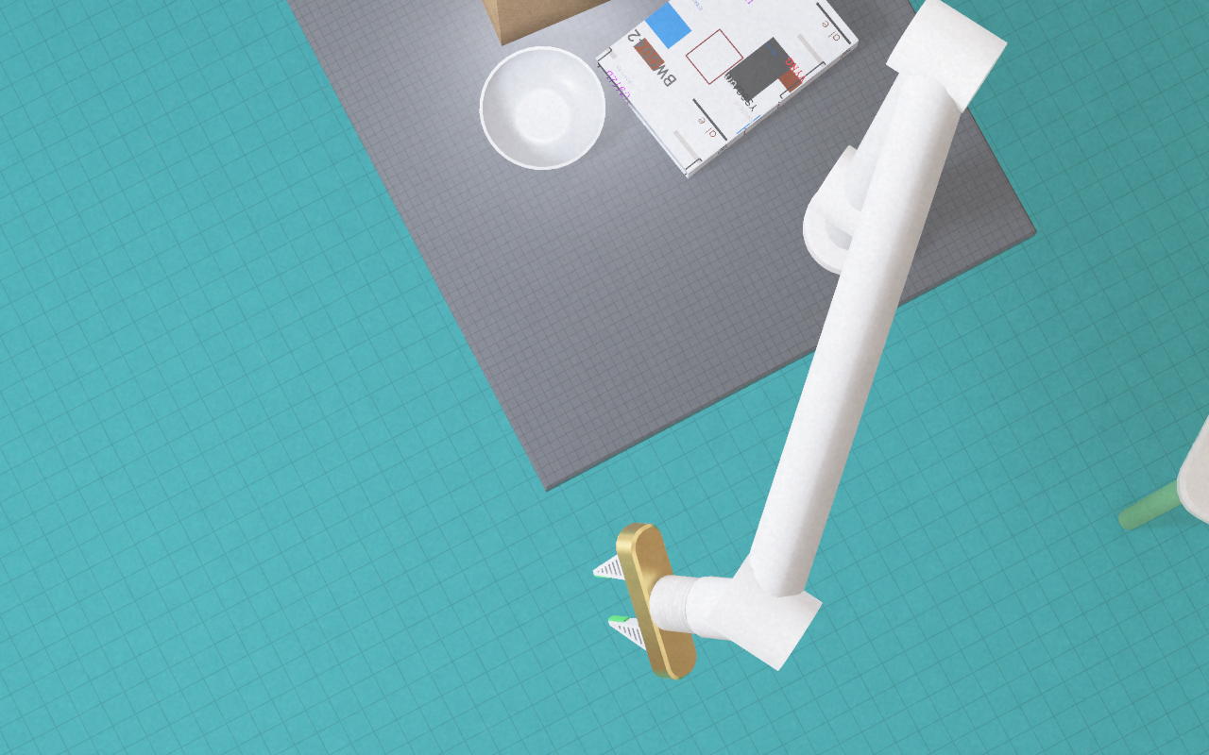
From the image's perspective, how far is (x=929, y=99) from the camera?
2868 mm

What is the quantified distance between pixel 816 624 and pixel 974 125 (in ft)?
3.388

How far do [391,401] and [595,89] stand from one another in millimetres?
1001

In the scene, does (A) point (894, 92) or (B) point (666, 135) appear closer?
(A) point (894, 92)

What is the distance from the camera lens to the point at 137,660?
4.180 m

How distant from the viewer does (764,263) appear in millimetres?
3319

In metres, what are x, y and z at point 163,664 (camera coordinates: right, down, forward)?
(-0.565, 0.369, 4.179)

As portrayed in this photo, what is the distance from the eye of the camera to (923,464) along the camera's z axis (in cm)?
421.7

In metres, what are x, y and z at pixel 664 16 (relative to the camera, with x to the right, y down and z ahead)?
(0.061, -0.368, 3.323)

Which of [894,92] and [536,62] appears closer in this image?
[894,92]

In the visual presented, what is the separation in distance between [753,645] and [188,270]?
1.518 meters

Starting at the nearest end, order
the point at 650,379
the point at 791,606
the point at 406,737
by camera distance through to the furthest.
the point at 791,606
the point at 650,379
the point at 406,737

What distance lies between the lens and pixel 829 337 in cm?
291.0

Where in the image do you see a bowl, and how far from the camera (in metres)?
(542, 108), 3.335 metres

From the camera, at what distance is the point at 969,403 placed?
4228 millimetres

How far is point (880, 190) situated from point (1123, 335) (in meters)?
1.424

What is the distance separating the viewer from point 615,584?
4195mm

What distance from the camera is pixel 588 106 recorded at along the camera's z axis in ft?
10.918
